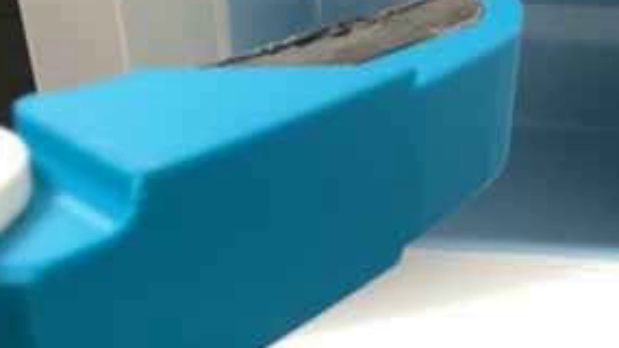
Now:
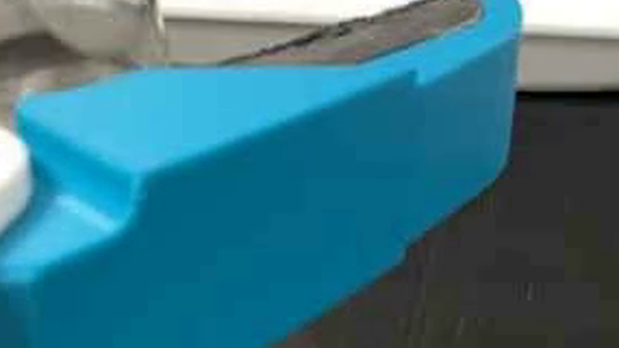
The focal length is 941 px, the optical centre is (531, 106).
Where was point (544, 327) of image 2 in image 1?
out of view
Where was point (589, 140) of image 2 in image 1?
out of view
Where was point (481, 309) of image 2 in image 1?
out of view
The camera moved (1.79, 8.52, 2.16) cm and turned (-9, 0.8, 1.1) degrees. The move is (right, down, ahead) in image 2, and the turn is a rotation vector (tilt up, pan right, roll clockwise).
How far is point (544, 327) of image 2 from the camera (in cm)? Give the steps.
Match in image 1: out of view, so can't triangulate
Depth ≈ 29.4 cm
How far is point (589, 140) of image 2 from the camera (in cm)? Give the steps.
Match in image 1: out of view, so can't triangulate
Depth ≈ 38.1 cm
